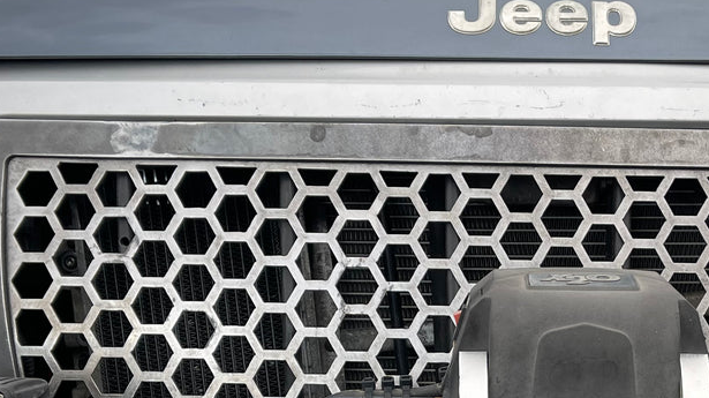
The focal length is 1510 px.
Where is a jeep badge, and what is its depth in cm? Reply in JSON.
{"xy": [552, 17], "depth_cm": 98.3}
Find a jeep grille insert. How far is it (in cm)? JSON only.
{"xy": [430, 231], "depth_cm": 104.8}
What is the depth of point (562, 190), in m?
1.01
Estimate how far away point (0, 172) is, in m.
0.99
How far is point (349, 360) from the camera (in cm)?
103.9
